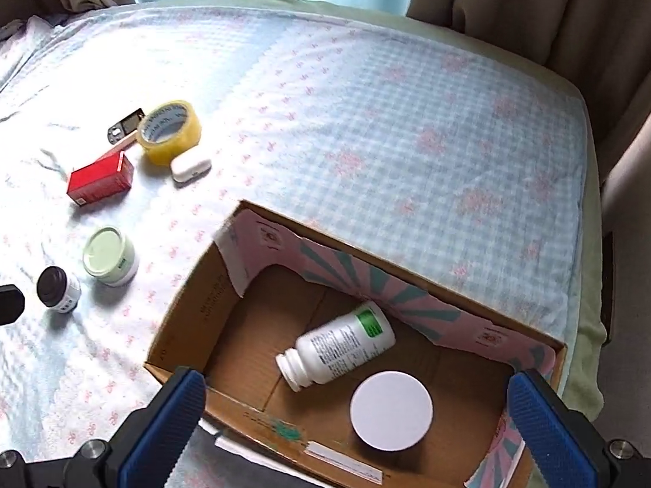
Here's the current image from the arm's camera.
**Say which is more distant from the camera: the open cardboard box located at (177, 332) or the small dark-capped jar located at (57, 288).**
small dark-capped jar

**Which one is more distant from the lens: the small phone or the pale green jar located at (110, 257)?**
small phone

**What would you say the width of the white pill bottle is, in centimeters? Just the number.**
4.9

**Which is nearest the camera out of the white pill bottle and the white case?**
white pill bottle

**Along the viewing direction, how far away is the white-lidded green jar located at (392, 411), in centimeters? Just the number.**
28.3

**How far off is the red box located at (99, 178) from whoever took this picture, in centimeters? Just the number.**
39.9

